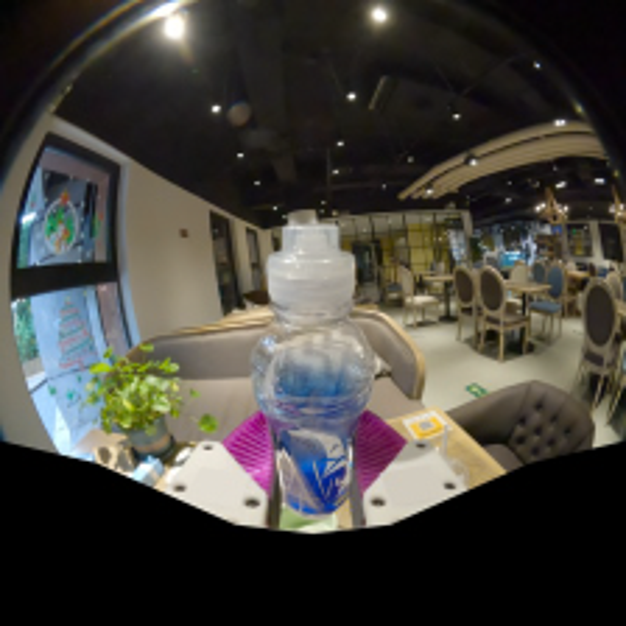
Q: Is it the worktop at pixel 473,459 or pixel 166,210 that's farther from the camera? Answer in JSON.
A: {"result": "pixel 166,210"}
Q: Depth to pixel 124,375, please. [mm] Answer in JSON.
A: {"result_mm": 452}
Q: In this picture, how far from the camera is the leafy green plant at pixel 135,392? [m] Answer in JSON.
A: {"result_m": 0.404}
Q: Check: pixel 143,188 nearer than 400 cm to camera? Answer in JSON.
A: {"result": true}
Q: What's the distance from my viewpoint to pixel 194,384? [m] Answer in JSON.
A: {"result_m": 1.390}
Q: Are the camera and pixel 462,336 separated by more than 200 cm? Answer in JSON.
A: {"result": true}
